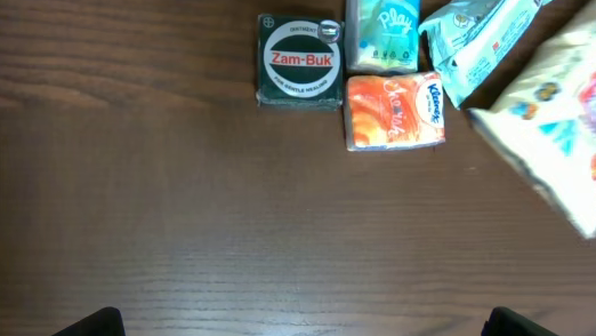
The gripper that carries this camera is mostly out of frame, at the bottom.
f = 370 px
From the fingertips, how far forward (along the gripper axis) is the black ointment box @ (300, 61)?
I'd say 21.5 cm.
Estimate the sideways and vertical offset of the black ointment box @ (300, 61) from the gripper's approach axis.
It's 0.1 cm to the left and 4.3 cm up.
